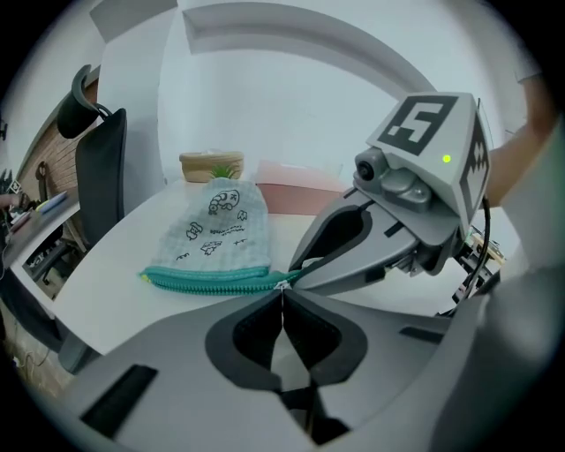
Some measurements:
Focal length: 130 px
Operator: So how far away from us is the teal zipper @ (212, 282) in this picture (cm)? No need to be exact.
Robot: about 11cm
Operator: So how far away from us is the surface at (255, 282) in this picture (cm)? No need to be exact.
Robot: about 12cm
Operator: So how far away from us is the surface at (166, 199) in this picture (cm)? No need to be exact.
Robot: about 27cm
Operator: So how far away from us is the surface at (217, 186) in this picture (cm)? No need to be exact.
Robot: about 19cm
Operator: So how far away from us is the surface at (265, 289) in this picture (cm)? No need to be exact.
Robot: about 12cm
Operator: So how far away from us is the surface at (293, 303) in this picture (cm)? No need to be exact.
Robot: about 9cm
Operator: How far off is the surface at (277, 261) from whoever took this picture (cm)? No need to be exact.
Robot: about 16cm
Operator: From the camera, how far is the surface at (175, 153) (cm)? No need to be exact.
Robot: about 44cm
